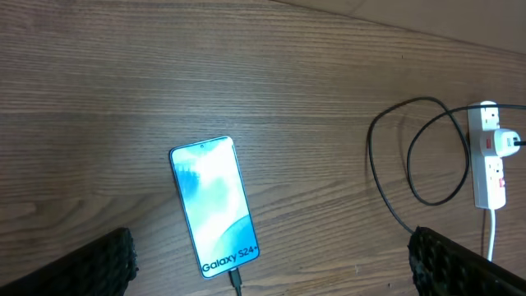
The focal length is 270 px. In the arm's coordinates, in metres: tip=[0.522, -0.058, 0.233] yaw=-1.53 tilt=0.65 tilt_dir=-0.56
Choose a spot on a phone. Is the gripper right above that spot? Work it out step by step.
Phone: at (205, 167)
Going straight down, the gripper lands at: (183, 190)
Offset right in the picture: about 0.025 m
Offset up in the picture: about 0.027 m
Picture right, in the arm's axes = (cos(yaw), sin(yaw)) = (cos(-1.53), sin(-1.53)) = (0.041, -0.999)
Picture up, in the arm's axes = (-sin(yaw), cos(yaw)) = (0.999, 0.041)
Move = offset right * picture right + offset up * picture up = 0.025 * (0.041, -0.999) + 0.027 * (0.999, 0.041) = (0.028, -0.024) m
Goal = tip + move = (0.522, -0.058) + (0.028, -0.024) = (0.550, -0.082) m
Length of the move = sqrt(0.028^2 + (-0.024)^2) = 0.037 m
Lined up (within 0.02 m)? 0.037 >= 0.02, so no
